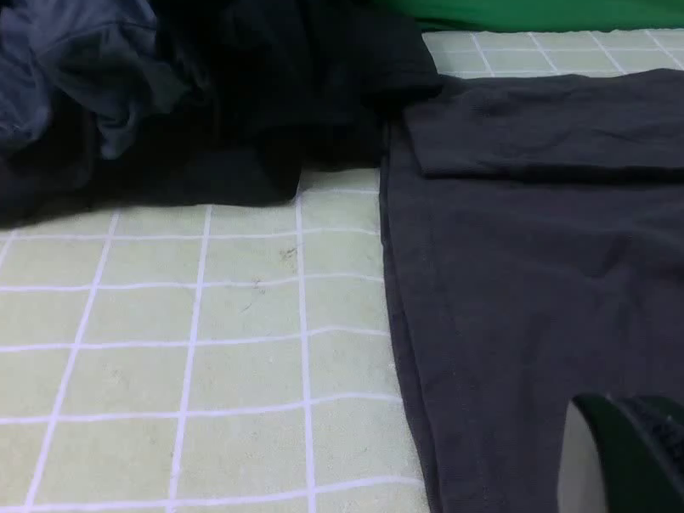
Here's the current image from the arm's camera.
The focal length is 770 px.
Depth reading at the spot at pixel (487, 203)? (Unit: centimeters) 41.8 cm
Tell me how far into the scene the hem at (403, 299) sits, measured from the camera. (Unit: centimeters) 34.4 cm
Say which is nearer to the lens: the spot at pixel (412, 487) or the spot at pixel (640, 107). the spot at pixel (412, 487)
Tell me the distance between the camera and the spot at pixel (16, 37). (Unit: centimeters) 33.8 cm
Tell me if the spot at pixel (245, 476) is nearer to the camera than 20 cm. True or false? false
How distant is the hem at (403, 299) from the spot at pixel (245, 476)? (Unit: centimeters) 11.1 cm
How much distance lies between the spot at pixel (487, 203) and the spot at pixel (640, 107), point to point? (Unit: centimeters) 15.7 cm
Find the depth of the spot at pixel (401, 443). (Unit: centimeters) 28.4 cm
